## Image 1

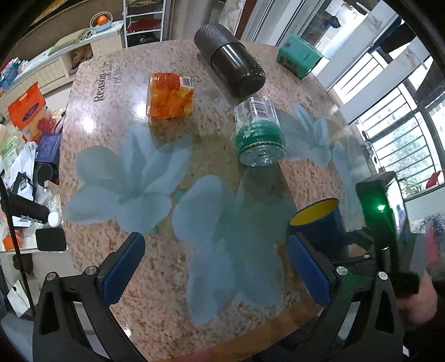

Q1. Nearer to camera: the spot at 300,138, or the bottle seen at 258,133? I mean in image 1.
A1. bottle seen at 258,133

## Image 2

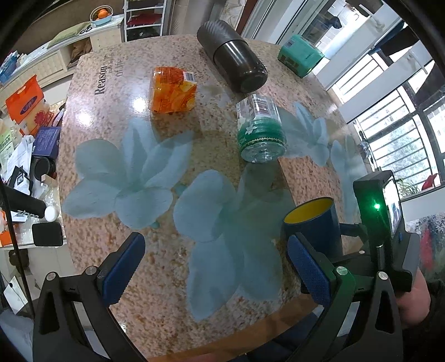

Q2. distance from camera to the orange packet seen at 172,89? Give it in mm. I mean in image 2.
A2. 177

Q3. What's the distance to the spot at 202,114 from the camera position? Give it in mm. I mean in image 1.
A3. 246

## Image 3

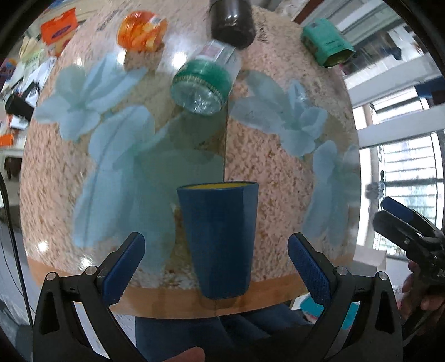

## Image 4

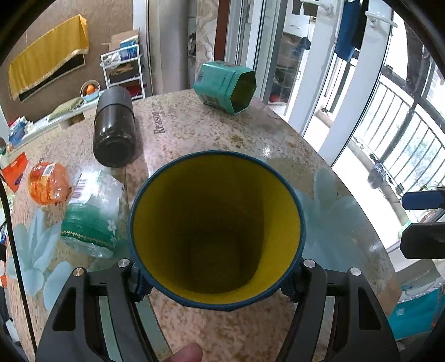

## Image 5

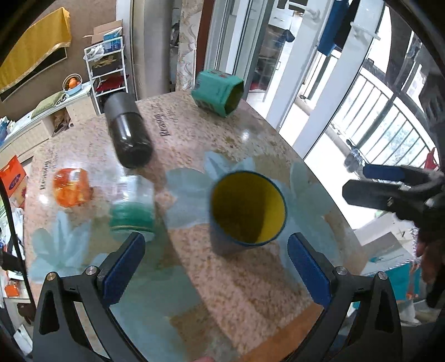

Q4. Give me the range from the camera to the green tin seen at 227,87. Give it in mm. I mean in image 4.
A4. 271

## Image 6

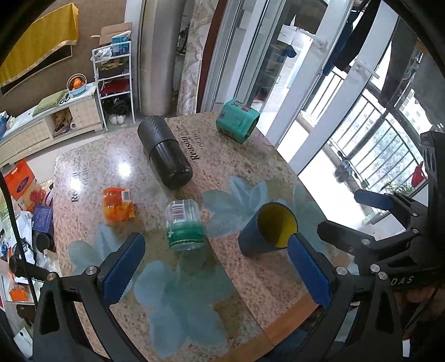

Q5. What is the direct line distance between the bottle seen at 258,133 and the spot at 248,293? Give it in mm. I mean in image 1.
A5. 200

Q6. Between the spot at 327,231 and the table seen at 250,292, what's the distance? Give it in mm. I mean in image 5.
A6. 190

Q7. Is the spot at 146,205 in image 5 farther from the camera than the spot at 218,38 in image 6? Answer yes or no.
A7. No

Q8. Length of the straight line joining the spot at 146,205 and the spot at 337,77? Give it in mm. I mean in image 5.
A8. 696

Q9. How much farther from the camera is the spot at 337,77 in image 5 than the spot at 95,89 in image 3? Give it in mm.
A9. 251

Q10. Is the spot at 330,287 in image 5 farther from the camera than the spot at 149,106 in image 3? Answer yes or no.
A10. No

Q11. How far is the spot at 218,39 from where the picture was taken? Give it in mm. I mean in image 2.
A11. 222

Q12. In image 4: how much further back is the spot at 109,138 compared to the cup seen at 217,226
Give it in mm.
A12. 56

